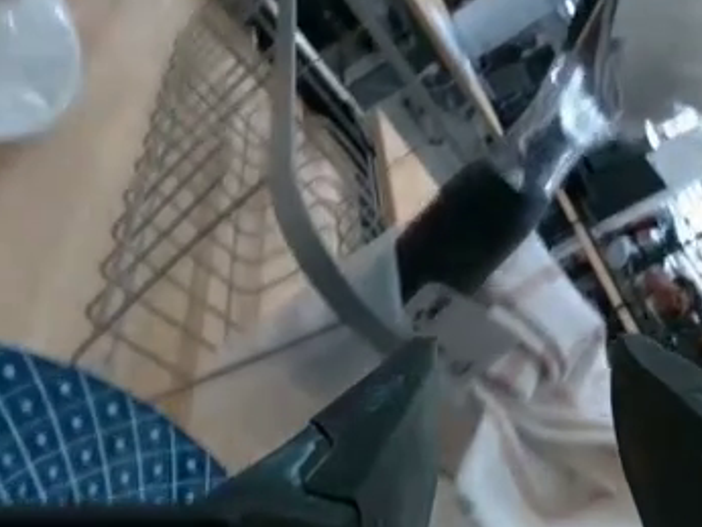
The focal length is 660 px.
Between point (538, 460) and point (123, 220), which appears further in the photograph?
point (123, 220)

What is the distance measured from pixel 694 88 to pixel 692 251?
3742 mm

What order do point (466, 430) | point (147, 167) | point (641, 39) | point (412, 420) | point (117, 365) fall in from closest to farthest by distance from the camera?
point (412, 420) → point (641, 39) → point (466, 430) → point (117, 365) → point (147, 167)

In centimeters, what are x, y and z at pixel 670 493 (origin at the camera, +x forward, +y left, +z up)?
(7.7, -4.0, -2.9)

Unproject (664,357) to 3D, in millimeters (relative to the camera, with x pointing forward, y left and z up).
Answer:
(88, -45, -13)

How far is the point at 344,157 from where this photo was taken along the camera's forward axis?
0.77 meters

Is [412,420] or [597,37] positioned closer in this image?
[412,420]

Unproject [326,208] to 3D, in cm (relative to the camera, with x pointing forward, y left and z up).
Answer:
(64.2, 2.1, 5.3)

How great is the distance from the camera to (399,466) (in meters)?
0.08

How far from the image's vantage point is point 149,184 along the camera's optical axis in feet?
1.36

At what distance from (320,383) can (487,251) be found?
0.277 ft

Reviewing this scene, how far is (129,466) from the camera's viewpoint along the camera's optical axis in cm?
23.2

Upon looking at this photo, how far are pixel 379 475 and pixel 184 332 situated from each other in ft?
1.05

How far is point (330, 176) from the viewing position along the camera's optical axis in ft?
2.29

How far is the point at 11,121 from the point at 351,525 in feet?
1.02

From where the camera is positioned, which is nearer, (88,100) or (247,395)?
(247,395)

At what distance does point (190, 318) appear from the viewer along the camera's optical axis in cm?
38.2

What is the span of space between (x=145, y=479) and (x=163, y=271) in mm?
160

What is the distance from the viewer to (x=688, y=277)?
3384 millimetres

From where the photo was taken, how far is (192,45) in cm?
56.1

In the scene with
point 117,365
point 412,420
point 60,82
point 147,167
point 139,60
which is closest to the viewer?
point 412,420

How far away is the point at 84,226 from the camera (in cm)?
34.8

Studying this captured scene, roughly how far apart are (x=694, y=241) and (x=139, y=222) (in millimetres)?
3709
